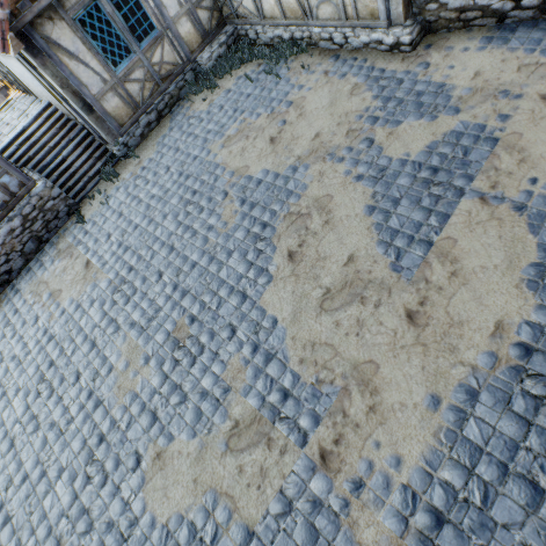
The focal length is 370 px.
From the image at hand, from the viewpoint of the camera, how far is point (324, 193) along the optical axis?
629 cm

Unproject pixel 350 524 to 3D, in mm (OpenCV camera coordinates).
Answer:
(805, 2630, 4146)

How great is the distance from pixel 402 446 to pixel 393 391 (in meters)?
0.58

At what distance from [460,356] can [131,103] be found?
8.71m

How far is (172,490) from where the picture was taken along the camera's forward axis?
495 centimetres

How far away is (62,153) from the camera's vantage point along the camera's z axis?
29.4 feet

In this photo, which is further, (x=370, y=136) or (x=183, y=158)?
(x=183, y=158)

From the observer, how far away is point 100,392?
19.9ft

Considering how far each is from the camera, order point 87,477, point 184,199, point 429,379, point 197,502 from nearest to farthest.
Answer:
1. point 429,379
2. point 197,502
3. point 87,477
4. point 184,199

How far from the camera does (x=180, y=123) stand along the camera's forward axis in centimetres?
891

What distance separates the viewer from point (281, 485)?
454 cm

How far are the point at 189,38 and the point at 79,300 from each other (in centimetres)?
699

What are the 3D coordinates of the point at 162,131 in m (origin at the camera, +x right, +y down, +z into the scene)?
(-2.79, -3.59, 9.02)

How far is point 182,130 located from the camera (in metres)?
8.73

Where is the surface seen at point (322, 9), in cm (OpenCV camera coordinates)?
(105, -560, 756)

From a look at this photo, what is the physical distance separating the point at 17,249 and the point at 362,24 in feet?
29.2

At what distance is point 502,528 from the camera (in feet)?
12.3

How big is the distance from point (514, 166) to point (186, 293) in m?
5.34

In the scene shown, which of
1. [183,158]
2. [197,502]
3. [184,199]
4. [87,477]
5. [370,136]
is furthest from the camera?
[183,158]

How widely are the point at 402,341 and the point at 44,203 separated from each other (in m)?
7.99

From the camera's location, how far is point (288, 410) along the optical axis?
16.0ft

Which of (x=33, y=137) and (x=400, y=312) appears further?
(x=33, y=137)

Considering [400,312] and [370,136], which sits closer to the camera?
[400,312]
